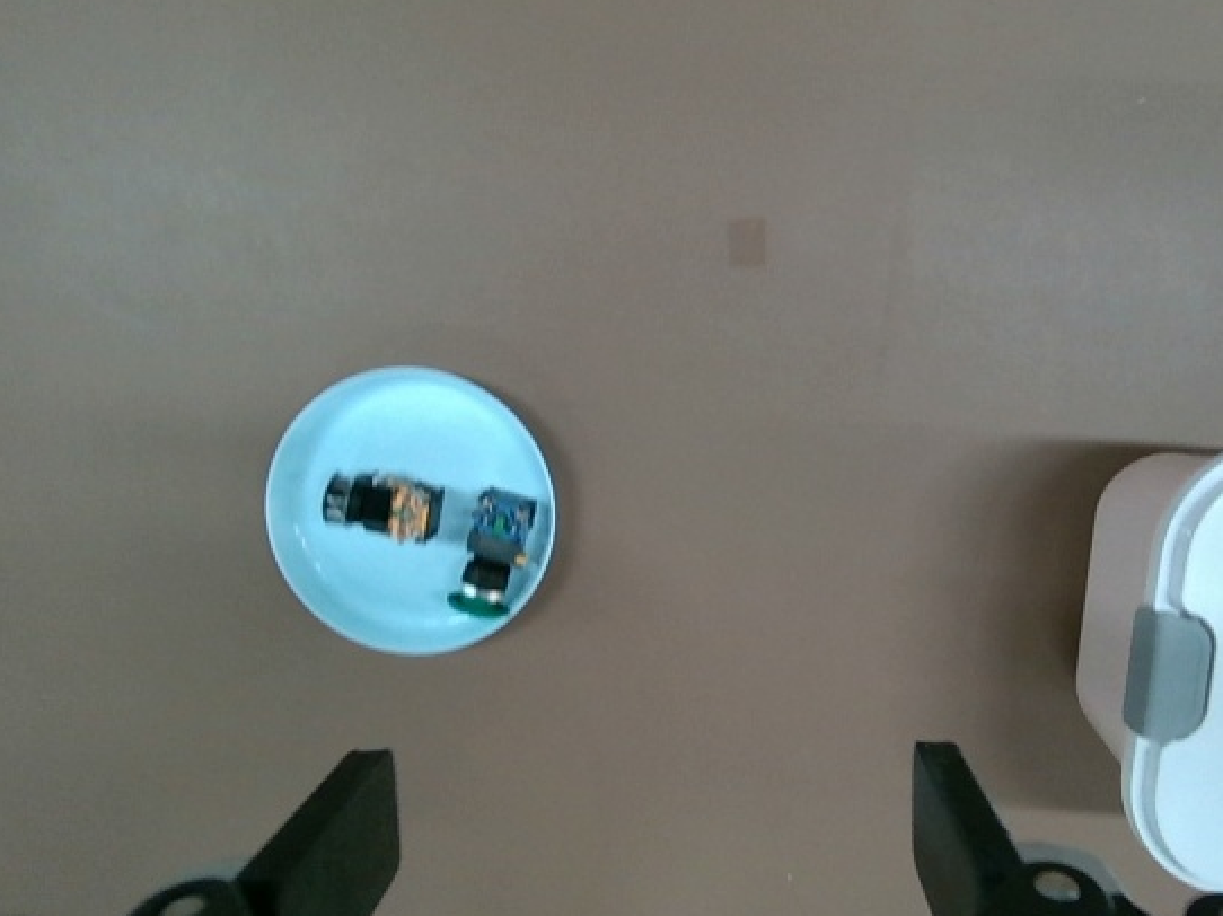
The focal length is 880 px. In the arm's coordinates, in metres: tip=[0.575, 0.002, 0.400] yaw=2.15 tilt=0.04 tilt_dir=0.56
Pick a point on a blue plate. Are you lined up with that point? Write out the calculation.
Blue plate: at (429, 427)
Going straight down, the gripper lands at: (700, 449)
Error right in the image: about -0.174 m
Error up in the image: about 0.018 m
Image right, in the arm's axes = (cos(yaw), sin(yaw)) = (cos(2.15), sin(2.15)) = (-0.547, 0.837)
Image up, in the arm's axes = (-sin(yaw), cos(yaw)) = (-0.837, -0.547)
Move = error right * image right + error up * image up = -0.174 * (-0.547, 0.837) + 0.018 * (-0.837, -0.547) = (0.080, -0.155) m
Goal = tip + move = (0.575, 0.002) + (0.080, -0.155) = (0.655, -0.153) m
Length of the move = sqrt(0.080^2 + (-0.155)^2) = 0.174 m
Lined up (within 0.02 m)? 0.174 >= 0.02, so no
